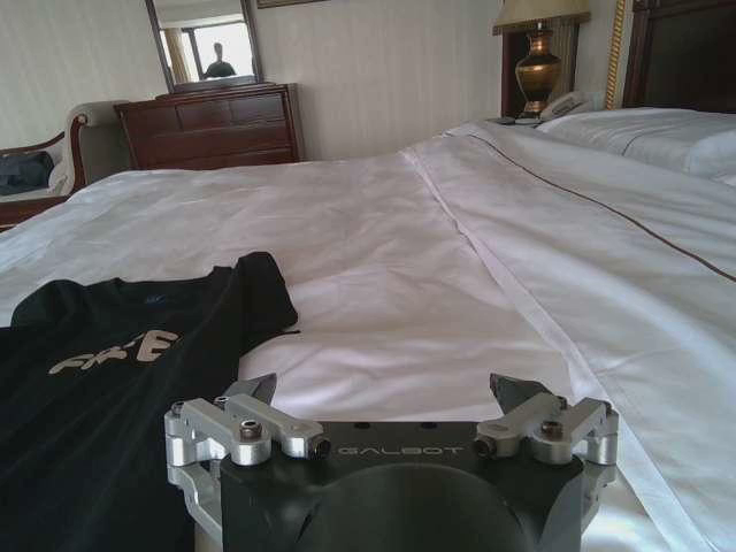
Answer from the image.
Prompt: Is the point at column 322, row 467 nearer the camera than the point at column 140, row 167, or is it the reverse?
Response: The point at column 322, row 467.

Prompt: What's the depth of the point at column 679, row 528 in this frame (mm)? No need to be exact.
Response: Around 254 mm.

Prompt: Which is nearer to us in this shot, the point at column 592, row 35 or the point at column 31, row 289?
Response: The point at column 31, row 289.

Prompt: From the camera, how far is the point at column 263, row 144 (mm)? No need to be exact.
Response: Around 3078 mm.

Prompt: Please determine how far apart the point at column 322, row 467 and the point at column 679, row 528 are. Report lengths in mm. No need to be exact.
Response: Around 255 mm.

